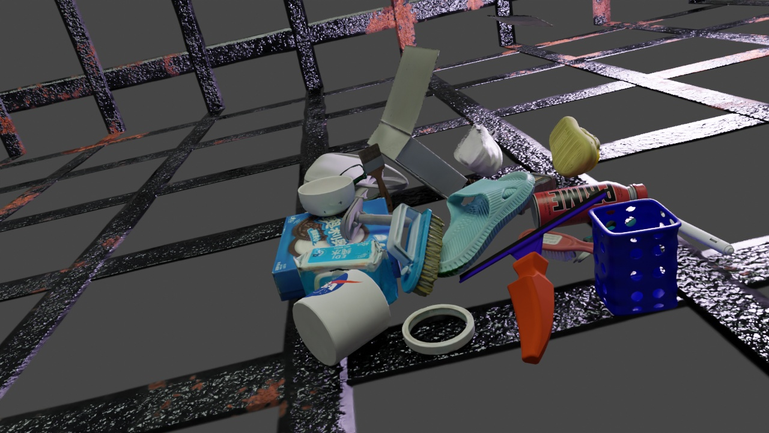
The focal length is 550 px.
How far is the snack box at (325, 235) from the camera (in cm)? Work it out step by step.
Edges: (274, 261), (386, 239)
True span across the line of sight ≈ 19.7 cm
Apparent span = √((386 - 274)² + (261 - 239)²) = 114 px
Distance from the camera = focal length × true span / apparent span = 550 × 19.7 / 114 = 95.0 cm
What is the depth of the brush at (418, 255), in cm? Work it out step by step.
Edges: (427, 209), (412, 292)
True span across the line of sight ≈ 12.5 cm
Apparent span = √((427 - 412)² + (292 - 209)²) = 84 px
Distance from the camera = focal length × true span / apparent span = 550 × 12.5 / 84 = 81.8 cm
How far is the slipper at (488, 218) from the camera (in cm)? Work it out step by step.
Edges: (532, 174), (438, 276)
True span across the line of sight ≈ 22.1 cm
Apparent span = √((532 - 438)² + (276 - 174)²) = 139 px
Distance from the camera = focal length × true span / apparent span = 550 × 22.1 / 139 = 87.4 cm
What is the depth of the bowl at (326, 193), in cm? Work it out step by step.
Edges: (298, 196), (355, 196)
True span across the line of sight ≈ 10.5 cm
Apparent span = 355 - 298 = 57 px
Distance from the camera = focal length × true span / apparent span = 550 × 10.5 / 57 = 101.3 cm
